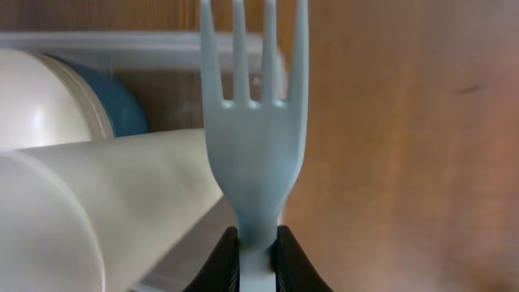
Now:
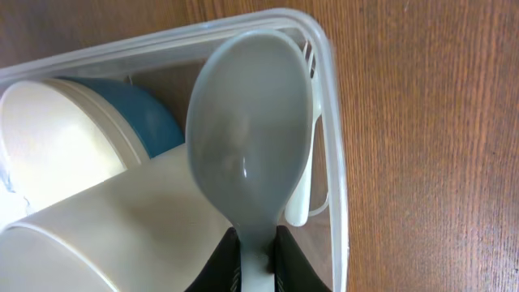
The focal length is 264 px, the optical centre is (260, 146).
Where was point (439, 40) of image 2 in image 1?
[366, 92]
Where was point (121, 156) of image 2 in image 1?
[91, 133]
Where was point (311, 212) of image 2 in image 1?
hidden
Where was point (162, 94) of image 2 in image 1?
[138, 93]
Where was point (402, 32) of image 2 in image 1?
[342, 80]
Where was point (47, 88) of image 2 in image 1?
[35, 61]
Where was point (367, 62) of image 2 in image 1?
[315, 97]
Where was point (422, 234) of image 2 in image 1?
[341, 248]
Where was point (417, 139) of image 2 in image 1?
[345, 165]
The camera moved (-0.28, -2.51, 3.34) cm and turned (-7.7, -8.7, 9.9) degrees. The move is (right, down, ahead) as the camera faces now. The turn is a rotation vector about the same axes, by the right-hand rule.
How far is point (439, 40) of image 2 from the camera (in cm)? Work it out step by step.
In image 1: (366, 92)
Lens distortion: small
Without the rotation = (366, 92) rotated by (7.7, 8.7, -9.9) degrees = (406, 24)
Parallax in x = 406 − 439 = -33 px
Pixels from centre = 406 − 260 = 146 px
Depth = (focal length × move right − pixels from centre × move ahead) ÷ parallax = (264 × (-0.28) − 146 × 3.34) ÷ (-33) = (-73.92 − 487.64) ÷ (-33) = -561.56 ÷ (-33) = 17.0 cm
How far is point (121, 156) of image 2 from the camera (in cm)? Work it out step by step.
In image 1: (91, 133)
Lens distortion: small
Without the rotation = (91, 133) rotated by (7.7, 8.7, -9.9) degrees = (139, 124)
Parallax in y = 124 − 156 = -32 px
Pixels from centre = 124 − 146 = -22 px
Depth = (focal length × move down − pixels from centre × move ahead) ÷ parallax = (264 × (-2.51) − (-22) × 3.34) ÷ (-32) = (-662.64 − (-73.48)) ÷ (-32) = -589.16 ÷ (-32) = 18.4 cm
